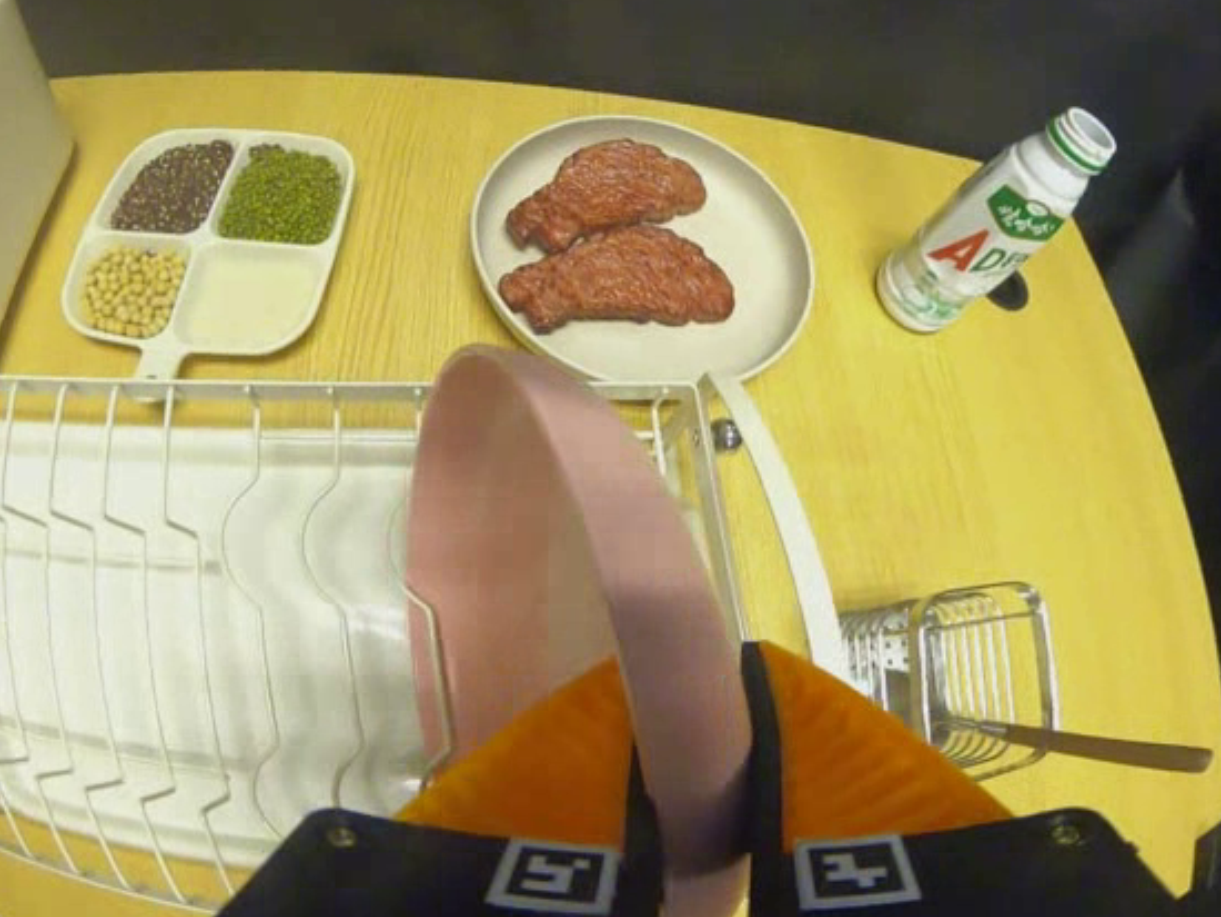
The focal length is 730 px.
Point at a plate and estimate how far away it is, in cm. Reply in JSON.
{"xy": [744, 229], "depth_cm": 45.7}
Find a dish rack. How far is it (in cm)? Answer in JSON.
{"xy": [152, 651], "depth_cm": 22.2}
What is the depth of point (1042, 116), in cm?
59.2
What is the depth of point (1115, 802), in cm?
33.3
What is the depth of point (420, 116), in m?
0.436
